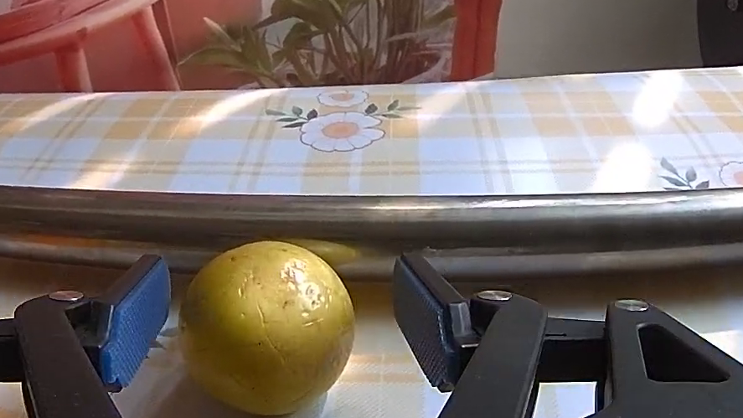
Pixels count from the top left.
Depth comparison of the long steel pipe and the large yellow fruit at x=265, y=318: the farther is the long steel pipe.
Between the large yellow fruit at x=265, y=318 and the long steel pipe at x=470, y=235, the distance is 72 millimeters.
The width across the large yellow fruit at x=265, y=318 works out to 45 millimeters.
